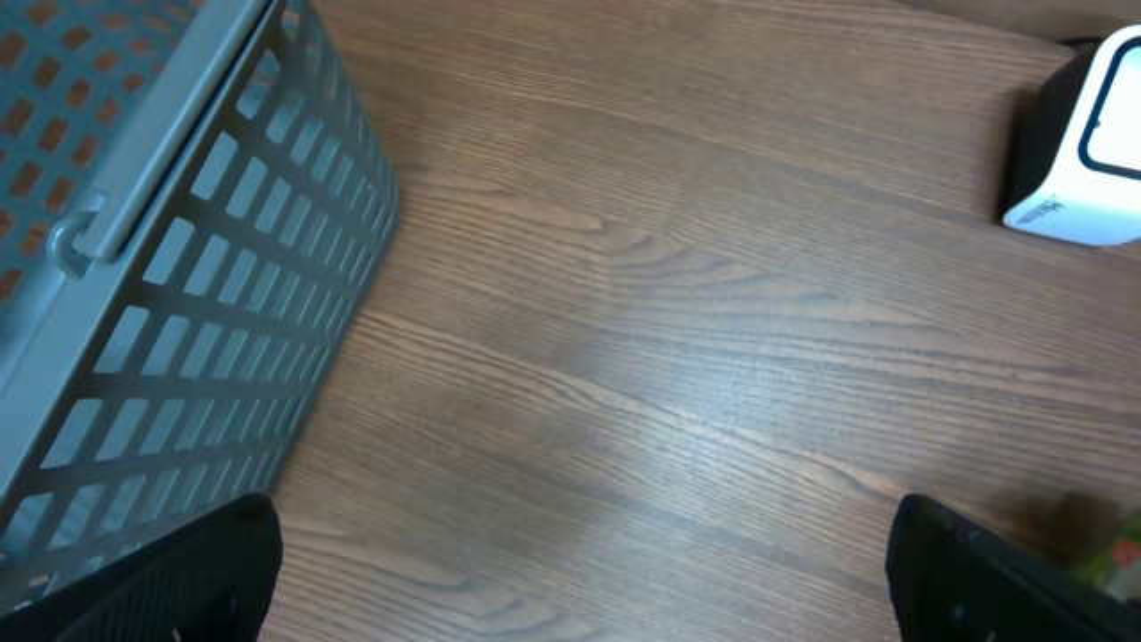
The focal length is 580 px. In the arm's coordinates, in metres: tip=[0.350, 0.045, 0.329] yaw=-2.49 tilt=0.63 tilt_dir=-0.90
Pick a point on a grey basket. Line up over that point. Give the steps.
Grey basket: at (200, 186)
Where the gripper would land: (576, 450)
Error right in the image ≈ -0.143 m
Error up in the image ≈ 0.104 m
Image right, in the arm's axes = (cos(yaw), sin(yaw)) = (cos(-2.49), sin(-2.49)) = (-0.795, -0.606)
Image up, in the arm's axes = (-sin(yaw), cos(yaw)) = (0.606, -0.795)
Move = error right × image right + error up × image up = -0.143 × (-0.795, -0.606) + 0.104 × (0.606, -0.795) = (0.177, 0.004) m
Goal = tip + move = (0.350, 0.045) + (0.177, 0.004) = (0.527, 0.049) m
Distance to move = √(0.177² + 0.004²) = 0.177 m
Lined up already (within 0.02 m)? 0.177 ≥ 0.02, so no
